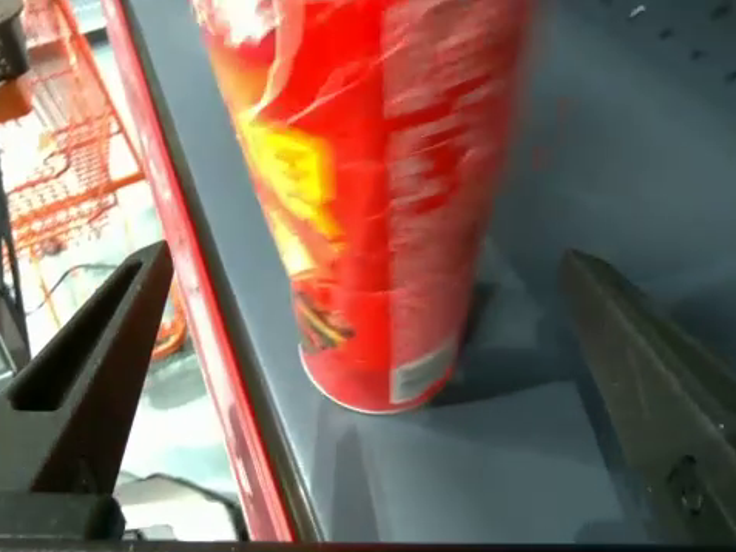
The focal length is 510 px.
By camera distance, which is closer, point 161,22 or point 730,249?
point 730,249

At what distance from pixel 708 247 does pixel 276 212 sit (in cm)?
23.0

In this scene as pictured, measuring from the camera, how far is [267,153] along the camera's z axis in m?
0.112

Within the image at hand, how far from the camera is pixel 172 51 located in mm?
365

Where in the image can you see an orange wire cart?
[73, 153]

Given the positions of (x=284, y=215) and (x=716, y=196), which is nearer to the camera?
(x=284, y=215)

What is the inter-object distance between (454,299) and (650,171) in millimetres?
194

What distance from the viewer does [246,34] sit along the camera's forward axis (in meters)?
0.090

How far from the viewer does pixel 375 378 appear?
184mm

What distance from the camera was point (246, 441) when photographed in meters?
0.208

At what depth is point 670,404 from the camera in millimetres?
85

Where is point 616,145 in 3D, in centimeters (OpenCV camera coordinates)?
(14.3, -7.6, 30.2)

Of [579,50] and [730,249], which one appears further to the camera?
[579,50]

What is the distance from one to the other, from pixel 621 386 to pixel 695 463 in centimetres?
2.1

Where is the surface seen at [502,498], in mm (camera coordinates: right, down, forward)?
(50, 83, 191)

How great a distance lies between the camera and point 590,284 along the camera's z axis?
0.109 m

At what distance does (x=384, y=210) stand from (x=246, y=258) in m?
0.152

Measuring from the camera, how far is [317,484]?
195 millimetres
